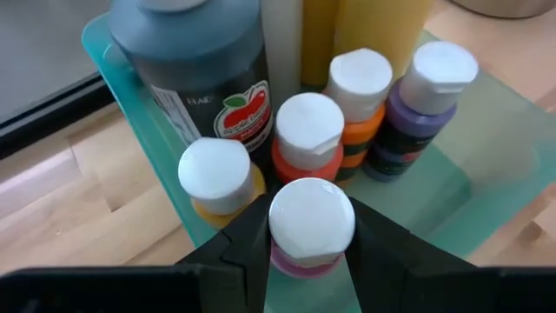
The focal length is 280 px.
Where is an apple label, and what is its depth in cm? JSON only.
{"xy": [244, 112], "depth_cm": 11.1}
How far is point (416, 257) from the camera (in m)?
0.062
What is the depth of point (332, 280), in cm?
17.6
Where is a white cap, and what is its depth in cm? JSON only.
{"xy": [310, 228], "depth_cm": 8.6}
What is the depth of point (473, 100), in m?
0.231
